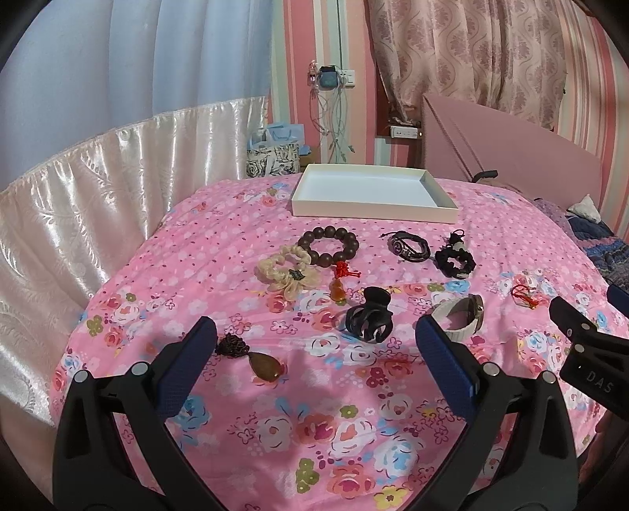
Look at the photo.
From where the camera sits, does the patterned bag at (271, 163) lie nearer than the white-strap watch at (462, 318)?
nope

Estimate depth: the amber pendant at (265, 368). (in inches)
8.5 in

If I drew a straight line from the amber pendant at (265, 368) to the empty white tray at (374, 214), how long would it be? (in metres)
0.333 m

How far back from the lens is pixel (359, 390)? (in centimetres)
19.2 cm

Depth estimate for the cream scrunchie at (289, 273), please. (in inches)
12.2 in

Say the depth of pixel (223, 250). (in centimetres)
36.1 cm

